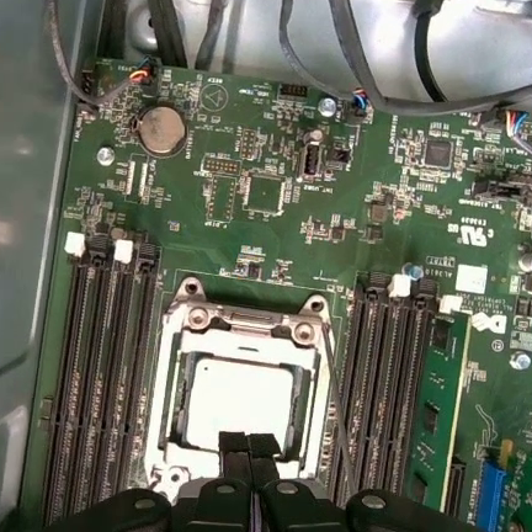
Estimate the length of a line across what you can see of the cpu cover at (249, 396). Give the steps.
Actual size ≈ 7.7 cm
Edge pixels: (154, 383), (328, 407)
Size in the image = √((328 - 154)² + (407 - 383)²) = 176 px
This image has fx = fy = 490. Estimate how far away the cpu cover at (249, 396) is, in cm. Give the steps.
Depth = focal length × actual size / size in the image = 490 × 7.7 / 176 = 21.4 cm
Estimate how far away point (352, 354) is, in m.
0.211
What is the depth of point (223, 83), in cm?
21.7
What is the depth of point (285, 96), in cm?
21.4
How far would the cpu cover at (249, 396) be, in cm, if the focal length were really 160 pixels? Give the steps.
Depth = focal length × actual size / size in the image = 160 × 7.7 / 176 = 7.0 cm
